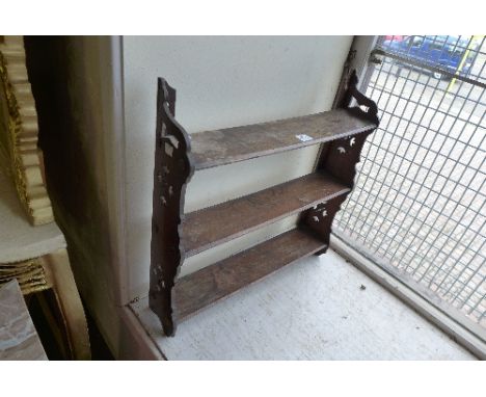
Input: Is the wooden wall shelf near [246, 208]'s width under 100 centimeters? (Y/N)
Output: Y.
